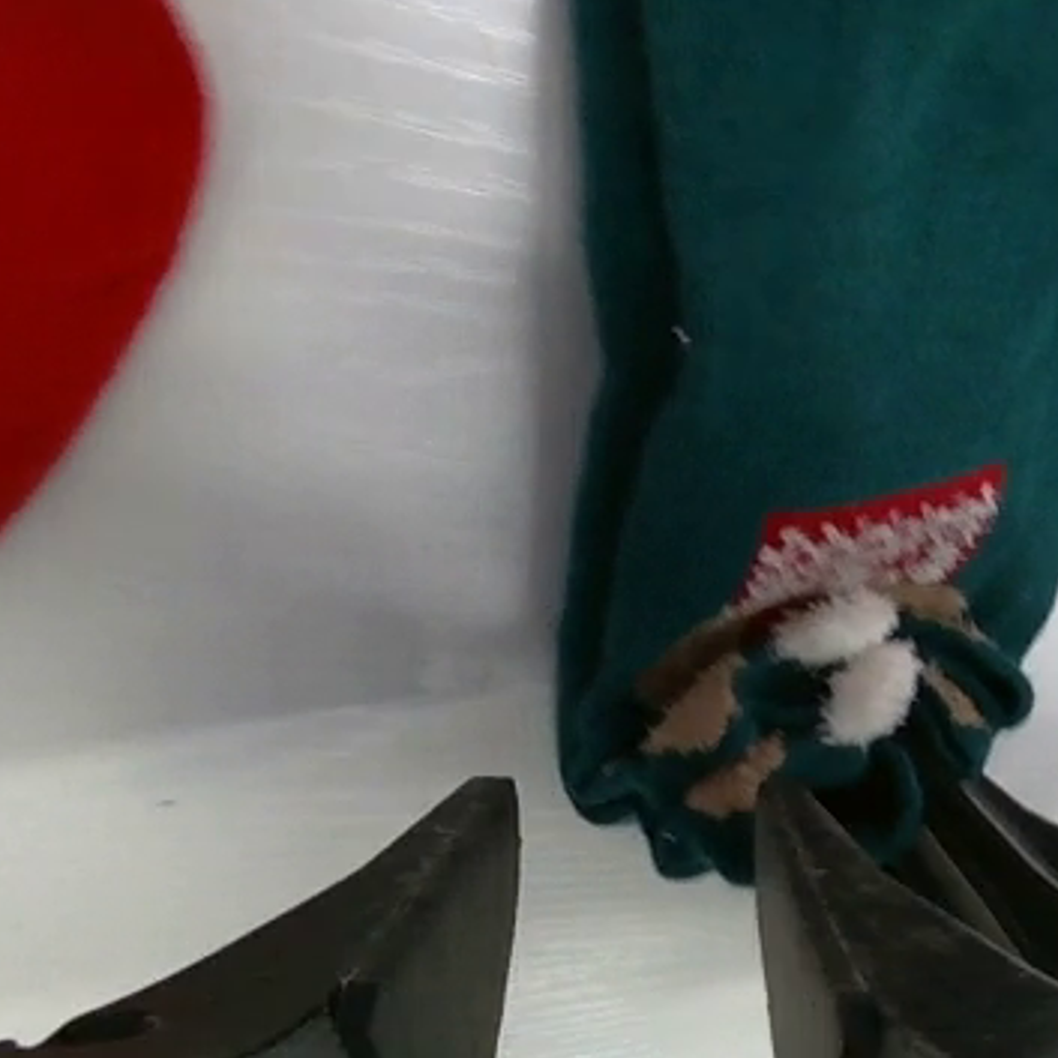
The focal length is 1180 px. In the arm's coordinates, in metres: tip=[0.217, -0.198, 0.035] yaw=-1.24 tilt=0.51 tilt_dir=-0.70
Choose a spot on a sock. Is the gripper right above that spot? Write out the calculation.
Sock: pixel (795, 319)
Going straight down, the gripper lands at: (593, 741)
Gap right in the picture ≈ 0.028 m
Gap up in the picture ≈ 0.054 m
Picture right, in the arm's axes = (cos(yaw), sin(yaw)) = (cos(-1.24), sin(-1.24)) = (0.325, -0.946)
Picture up, in the arm's axes = (-sin(yaw), cos(yaw)) = (0.946, 0.325)
Move = gap right × picture right + gap up × picture up = 0.028 × (0.325, -0.946) + 0.054 × (0.946, 0.325) = (0.060, -0.009) m
Target = tip + move = (0.217, -0.198) + (0.060, -0.009) = (0.277, -0.207) m
Distance to move = √(0.060² + (-0.009)²) = 0.061 m
Lined up (within 0.02 m)? 0.061 ≥ 0.02, so no
